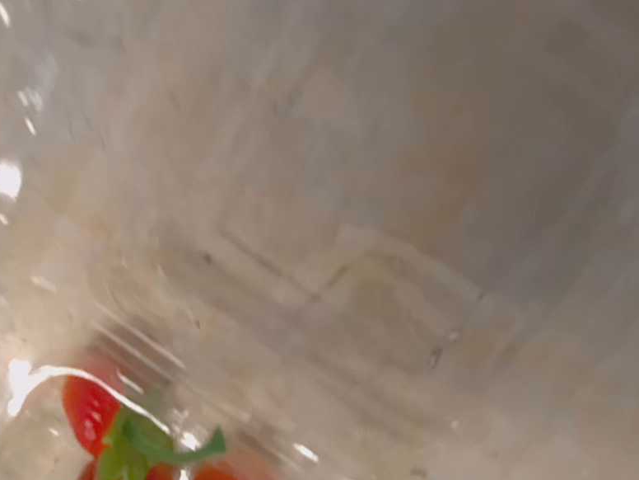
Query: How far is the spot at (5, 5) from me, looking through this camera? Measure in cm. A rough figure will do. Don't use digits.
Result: Twelve centimetres
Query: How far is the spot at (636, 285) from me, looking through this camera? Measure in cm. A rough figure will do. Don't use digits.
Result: Fourteen centimetres
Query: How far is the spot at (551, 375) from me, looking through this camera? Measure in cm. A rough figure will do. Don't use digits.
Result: Fifteen centimetres
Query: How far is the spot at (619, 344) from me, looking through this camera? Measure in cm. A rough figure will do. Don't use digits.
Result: Fifteen centimetres
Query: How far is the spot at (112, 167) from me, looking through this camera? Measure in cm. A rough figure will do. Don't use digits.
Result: Thirteen centimetres
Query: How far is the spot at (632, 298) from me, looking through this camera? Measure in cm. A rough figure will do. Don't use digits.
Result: Fifteen centimetres
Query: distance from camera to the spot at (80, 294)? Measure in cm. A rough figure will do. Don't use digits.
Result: Thirteen centimetres
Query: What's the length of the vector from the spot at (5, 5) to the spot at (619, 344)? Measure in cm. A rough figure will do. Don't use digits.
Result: Sixteen centimetres
